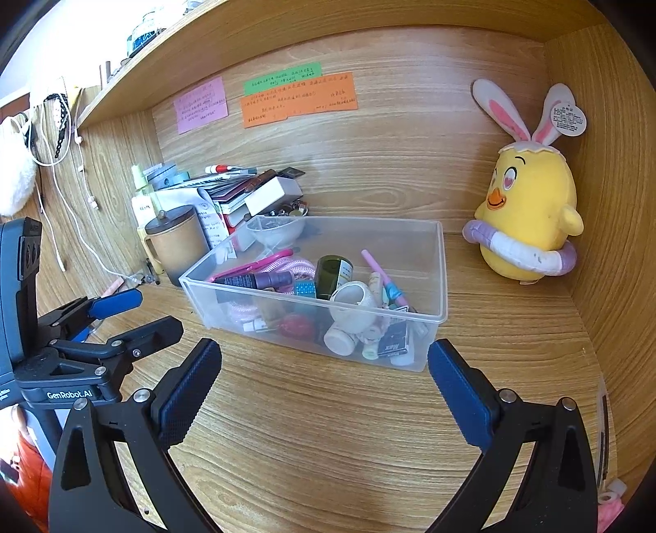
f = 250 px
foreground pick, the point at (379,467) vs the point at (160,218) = point at (379,467)
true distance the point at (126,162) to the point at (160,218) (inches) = 9.3
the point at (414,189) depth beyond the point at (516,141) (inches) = 5.2
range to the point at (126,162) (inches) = 15.3
